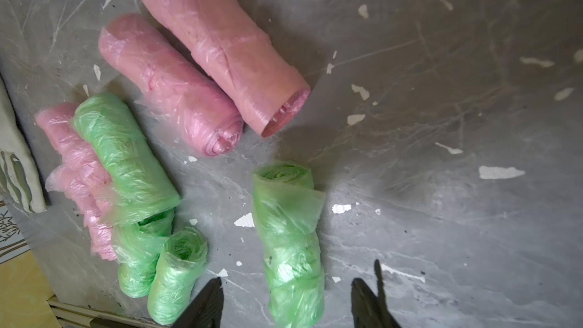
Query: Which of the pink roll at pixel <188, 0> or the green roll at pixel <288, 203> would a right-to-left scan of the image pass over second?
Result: The pink roll.
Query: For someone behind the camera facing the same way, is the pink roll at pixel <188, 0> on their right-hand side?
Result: No.
